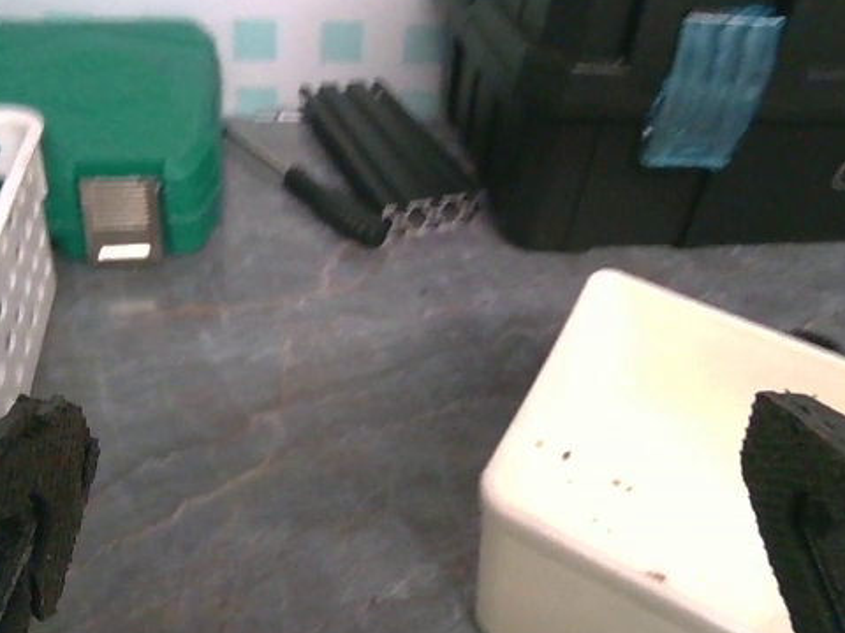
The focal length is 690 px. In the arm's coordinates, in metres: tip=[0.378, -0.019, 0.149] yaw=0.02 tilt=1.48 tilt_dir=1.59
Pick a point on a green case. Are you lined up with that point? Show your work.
Green case: pixel (125, 92)
Where the gripper would land, going straight down: below the image
Offset right in the image ≈ -0.159 m
Offset up in the image ≈ 0.283 m
Image right, in the arm's axes = (cos(yaw), sin(yaw)) = (cos(0.02), sin(0.02)) = (1.000, 0.020)
Image up, in the arm's axes = (-sin(yaw), cos(yaw)) = (-0.020, 1.000)
Move = offset right · image right + offset up · image up = -0.159 · (1.000, 0.020) + 0.283 · (-0.020, 1.000) = (-0.165, 0.280) m
New position = tip + move = (0.378, -0.019) + (-0.165, 0.280) = (0.213, 0.261) m
Length of the move = √((-0.165)² + 0.280²) = 0.325 m
Lined up (within 0.02 m)? 0.325 ≥ 0.02, so no
